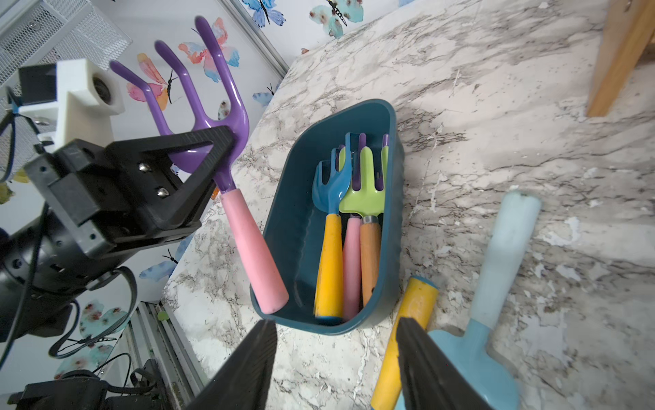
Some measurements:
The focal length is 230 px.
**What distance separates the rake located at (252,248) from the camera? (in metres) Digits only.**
0.166

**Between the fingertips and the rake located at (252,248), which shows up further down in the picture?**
the fingertips

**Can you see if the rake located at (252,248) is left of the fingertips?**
yes

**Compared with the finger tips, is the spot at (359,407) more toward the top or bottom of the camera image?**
bottom

